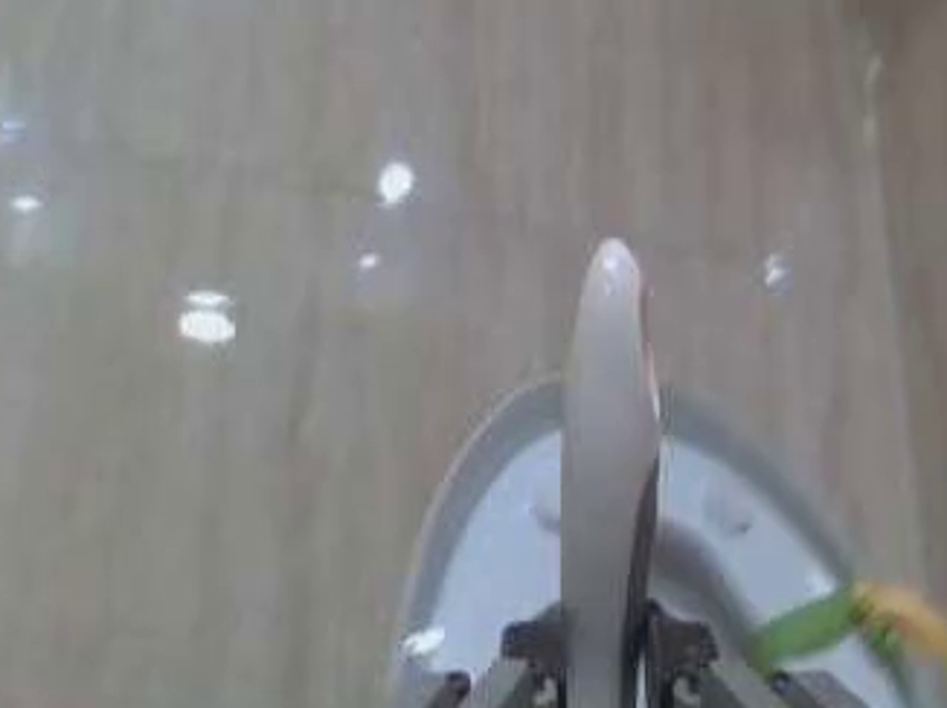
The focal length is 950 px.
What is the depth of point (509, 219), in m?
1.04
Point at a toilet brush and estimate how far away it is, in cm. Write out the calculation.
Location: (602, 488)
Opposite edges: (563, 496), (658, 499)
Span in pixels = sqrt((658 - 563)^2 + (499 - 496)^2) = 95 px
Real span: about 2.0 cm
Depth = focal length * real span / span in pixels = 950 * 2.0 / 95 = 20.0 cm
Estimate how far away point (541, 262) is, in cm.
104.6
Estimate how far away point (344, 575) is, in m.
0.90
